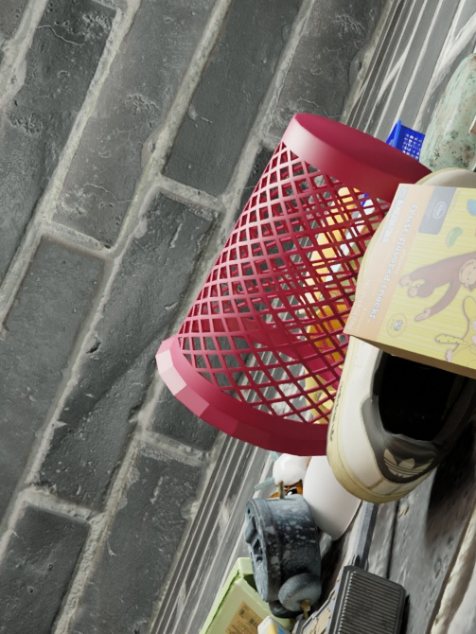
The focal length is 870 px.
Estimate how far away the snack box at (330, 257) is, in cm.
111.8
